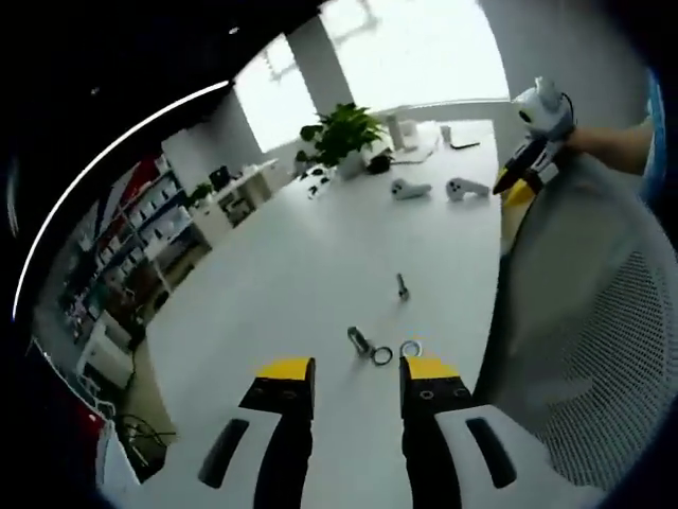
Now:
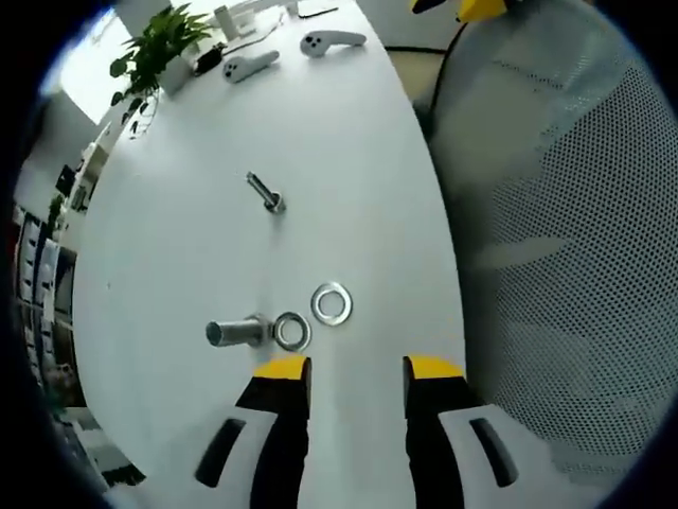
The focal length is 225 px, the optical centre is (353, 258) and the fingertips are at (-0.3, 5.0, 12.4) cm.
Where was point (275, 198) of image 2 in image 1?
[405, 290]
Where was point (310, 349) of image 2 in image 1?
[388, 368]
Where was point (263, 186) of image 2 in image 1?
[402, 281]
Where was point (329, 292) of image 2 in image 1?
[413, 345]
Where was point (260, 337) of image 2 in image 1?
[365, 351]
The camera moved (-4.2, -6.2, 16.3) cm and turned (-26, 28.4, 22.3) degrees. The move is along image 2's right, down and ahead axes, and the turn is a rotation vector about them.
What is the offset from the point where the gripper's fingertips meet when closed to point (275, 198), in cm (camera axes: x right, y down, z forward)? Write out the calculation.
Match in image 1: (405, 290)
Lens distortion: too large to triangulate
Estimated depth ≈ 20.7 cm
Right of the camera ≈ -7.6 cm
Down from the camera ≈ -5.8 cm
Offset = (right, down, depth) − fingertips = (-7.6, -5.8, 20.7) − (-0.3, 5.0, 12.4) = (-7.3, -10.8, 8.3) cm
If I closed now, would that point be between the fingertips? no
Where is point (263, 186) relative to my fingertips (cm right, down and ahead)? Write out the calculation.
Match in image 1: (402, 281)
Lens distortion: too large to triangulate
Estimated depth ≈ 18.0 cm
Right of the camera ≈ -7.9 cm
Down from the camera ≈ -6.3 cm
Offset = (right, down, depth) − fingertips = (-7.9, -6.3, 18.0) − (-0.3, 5.0, 12.4) = (-7.6, -11.3, 5.6) cm
If I closed now, would that point be between the fingertips? no
